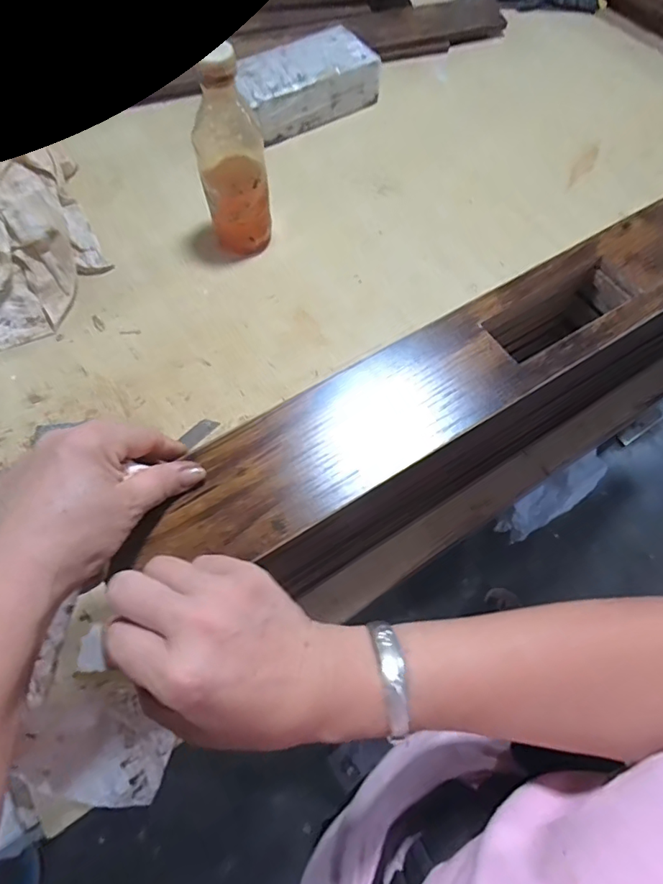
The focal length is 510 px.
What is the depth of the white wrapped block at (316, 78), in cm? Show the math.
Edge pixels: (248, 106), (378, 56)
True size ≈ 19.5 cm
Apparent size = √((378 − 248)² + (106 − 56)²) = 139 px
Distance from the camera = focal length × true size / apparent size = 510 × 19.5 / 139 = 71.5 cm
